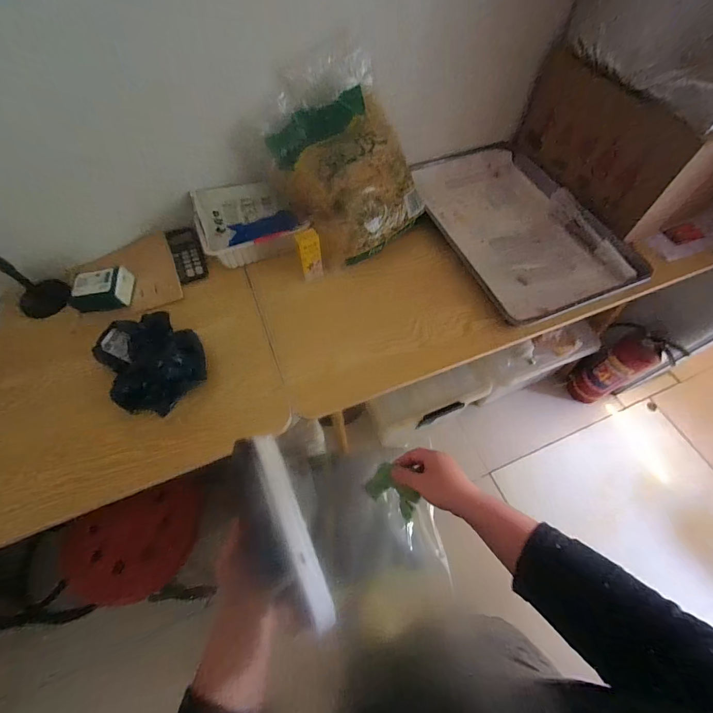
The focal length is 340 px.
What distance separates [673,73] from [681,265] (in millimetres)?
423

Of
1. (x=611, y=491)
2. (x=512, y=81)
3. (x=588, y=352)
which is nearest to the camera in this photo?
(x=512, y=81)

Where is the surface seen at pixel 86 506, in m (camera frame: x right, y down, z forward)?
(-0.465, 0.258, 0.586)

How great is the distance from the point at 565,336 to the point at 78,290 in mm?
1435

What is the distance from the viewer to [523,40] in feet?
2.91

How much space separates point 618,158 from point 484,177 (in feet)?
1.13

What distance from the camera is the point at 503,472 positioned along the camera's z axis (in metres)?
1.73

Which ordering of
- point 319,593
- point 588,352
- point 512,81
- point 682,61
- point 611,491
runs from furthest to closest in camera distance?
point 611,491 > point 588,352 > point 512,81 > point 682,61 > point 319,593

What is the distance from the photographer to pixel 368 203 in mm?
767

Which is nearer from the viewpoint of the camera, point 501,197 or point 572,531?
point 501,197

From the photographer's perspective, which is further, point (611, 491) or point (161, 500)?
point (611, 491)

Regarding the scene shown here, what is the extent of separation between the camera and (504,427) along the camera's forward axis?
5.391 ft

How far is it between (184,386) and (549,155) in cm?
112.9

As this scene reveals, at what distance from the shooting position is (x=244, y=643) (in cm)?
35.5

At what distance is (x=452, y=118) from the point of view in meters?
1.06

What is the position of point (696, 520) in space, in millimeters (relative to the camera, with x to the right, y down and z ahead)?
(1397, 673, 1396)

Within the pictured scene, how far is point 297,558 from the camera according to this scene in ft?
0.93

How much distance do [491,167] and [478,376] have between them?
0.67m

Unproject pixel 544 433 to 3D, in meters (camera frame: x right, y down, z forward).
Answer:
(0.895, 0.367, 1.617)

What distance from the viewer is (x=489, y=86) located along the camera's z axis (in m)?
0.98

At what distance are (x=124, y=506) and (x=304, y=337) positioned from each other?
2.076 feet

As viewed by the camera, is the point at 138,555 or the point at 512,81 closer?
the point at 138,555

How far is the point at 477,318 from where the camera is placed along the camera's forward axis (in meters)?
0.78
